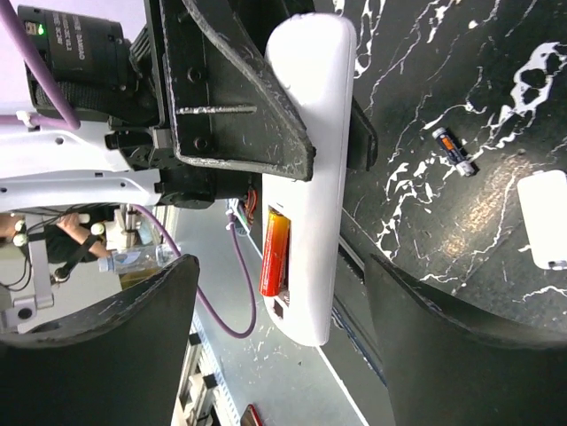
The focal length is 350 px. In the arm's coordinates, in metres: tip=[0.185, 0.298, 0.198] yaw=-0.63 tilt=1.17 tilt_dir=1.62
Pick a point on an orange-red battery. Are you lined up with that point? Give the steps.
Orange-red battery: at (278, 225)
Spot straight below the gripper: (290, 260)
Offset right in the image ~ -0.002 m
Offset up in the image ~ 0.015 m
Image right, in the arm's axes = (cos(yaw), sin(yaw)) = (cos(-0.63), sin(-0.63)) = (0.808, -0.589)
Image up, in the arm's axes = (-sin(yaw), cos(yaw)) = (0.589, 0.808)
Move = offset right * image right + offset up * image up = -0.002 * (0.808, -0.589) + 0.015 * (0.589, 0.808) = (0.007, 0.013) m
Target = tip + move = (0.185, 0.298) + (0.007, 0.013) = (0.192, 0.311) m
Distance to move = sqrt(0.007**2 + 0.013**2) = 0.015 m
Lined up (within 0.02 m)? 0.015 < 0.02, so yes
